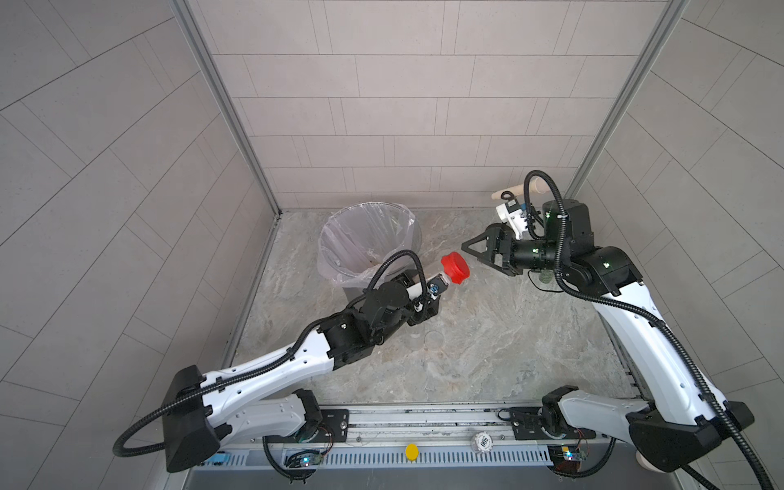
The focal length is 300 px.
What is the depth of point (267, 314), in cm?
92.9
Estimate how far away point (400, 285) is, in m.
0.539
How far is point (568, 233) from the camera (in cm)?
48.1
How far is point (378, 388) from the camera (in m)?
0.804
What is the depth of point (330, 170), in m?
1.121
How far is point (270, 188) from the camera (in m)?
1.162
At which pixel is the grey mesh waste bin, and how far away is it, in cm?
(355, 240), 89.5 cm
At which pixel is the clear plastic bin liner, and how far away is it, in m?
(354, 240), 0.889 m
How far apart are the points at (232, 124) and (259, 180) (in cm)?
22.4
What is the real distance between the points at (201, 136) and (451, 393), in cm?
97.1
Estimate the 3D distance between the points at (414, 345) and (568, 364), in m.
0.436
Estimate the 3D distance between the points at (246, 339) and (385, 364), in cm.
41.6
